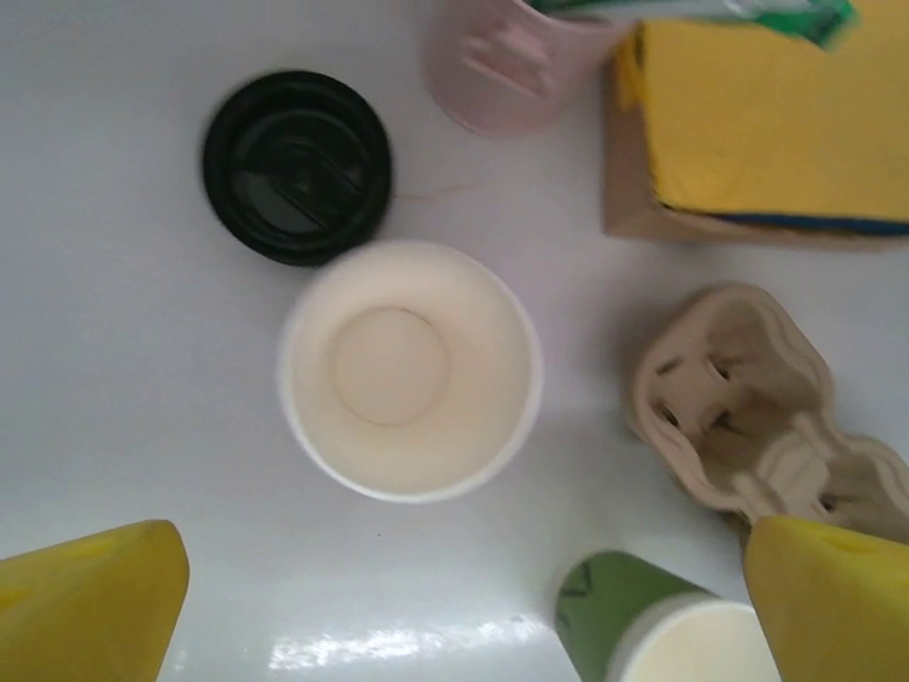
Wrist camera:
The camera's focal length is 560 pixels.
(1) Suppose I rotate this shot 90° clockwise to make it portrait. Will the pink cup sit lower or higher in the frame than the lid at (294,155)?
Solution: lower
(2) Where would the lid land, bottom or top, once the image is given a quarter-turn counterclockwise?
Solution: bottom
